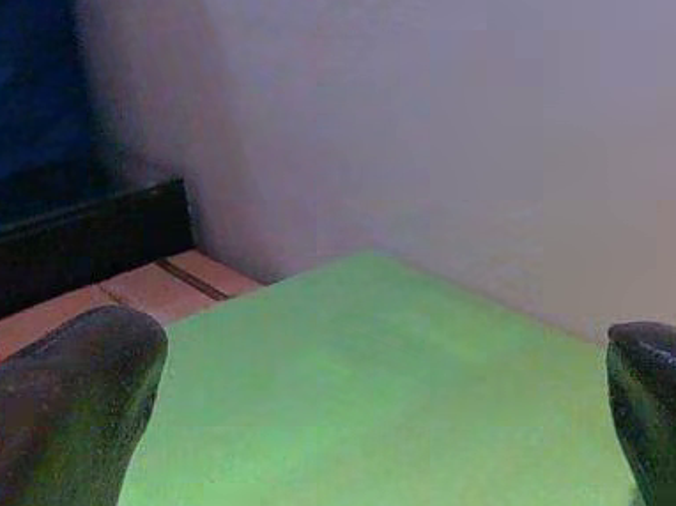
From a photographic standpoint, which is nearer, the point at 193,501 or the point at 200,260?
the point at 193,501

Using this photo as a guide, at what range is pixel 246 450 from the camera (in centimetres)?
47.6

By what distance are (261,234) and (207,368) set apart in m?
0.353

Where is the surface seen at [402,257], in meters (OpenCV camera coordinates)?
(0.064, 0.006, 0.728)

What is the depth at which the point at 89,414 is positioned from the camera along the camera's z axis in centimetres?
7.2

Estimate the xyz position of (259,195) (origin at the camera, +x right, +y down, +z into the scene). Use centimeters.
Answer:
(-9.6, -6.8, 87.6)

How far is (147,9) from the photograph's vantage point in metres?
0.915

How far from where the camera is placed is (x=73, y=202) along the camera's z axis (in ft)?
2.974

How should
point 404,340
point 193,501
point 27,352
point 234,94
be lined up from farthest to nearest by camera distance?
point 234,94
point 404,340
point 193,501
point 27,352

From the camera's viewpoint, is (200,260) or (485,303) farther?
(200,260)

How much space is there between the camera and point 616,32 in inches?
19.30

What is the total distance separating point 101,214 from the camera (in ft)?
2.973

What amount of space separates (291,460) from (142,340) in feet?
1.311

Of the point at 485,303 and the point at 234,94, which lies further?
the point at 234,94

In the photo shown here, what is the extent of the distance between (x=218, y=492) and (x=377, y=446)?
4.32 inches

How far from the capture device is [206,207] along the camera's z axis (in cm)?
98.0

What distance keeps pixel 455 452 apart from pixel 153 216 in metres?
0.611

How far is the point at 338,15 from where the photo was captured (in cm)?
68.0

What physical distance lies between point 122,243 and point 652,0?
2.265ft

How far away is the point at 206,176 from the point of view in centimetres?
95.0

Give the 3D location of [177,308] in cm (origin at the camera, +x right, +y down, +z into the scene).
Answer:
(-19.0, 6.8, 84.7)

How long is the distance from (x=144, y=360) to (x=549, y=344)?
0.539 meters

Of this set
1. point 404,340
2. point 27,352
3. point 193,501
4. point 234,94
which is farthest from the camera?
point 234,94
